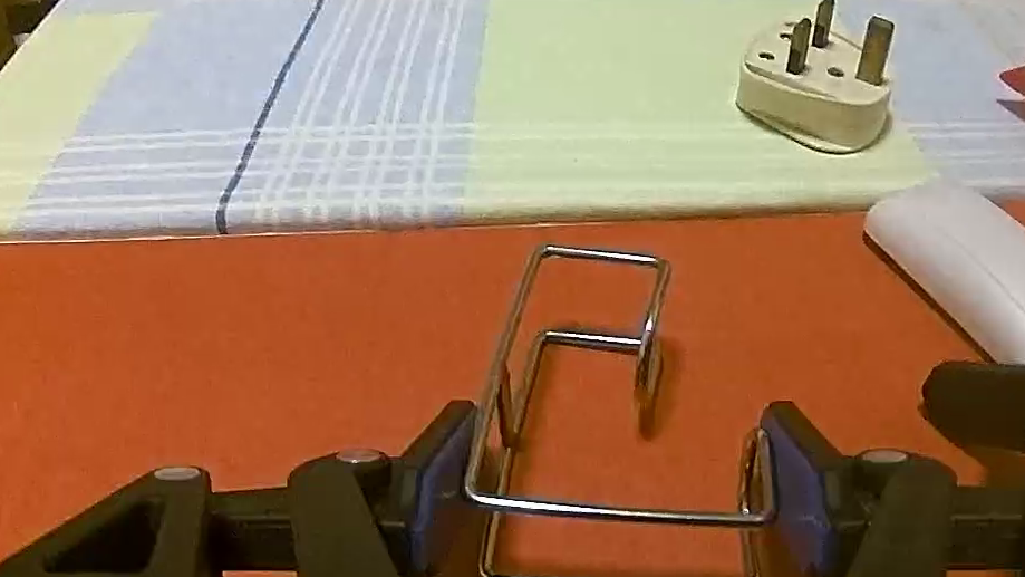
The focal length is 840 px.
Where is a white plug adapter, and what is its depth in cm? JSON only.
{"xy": [816, 85], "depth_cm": 26.0}
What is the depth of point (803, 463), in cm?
11.6
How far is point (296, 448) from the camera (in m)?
0.17
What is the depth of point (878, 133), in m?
0.27
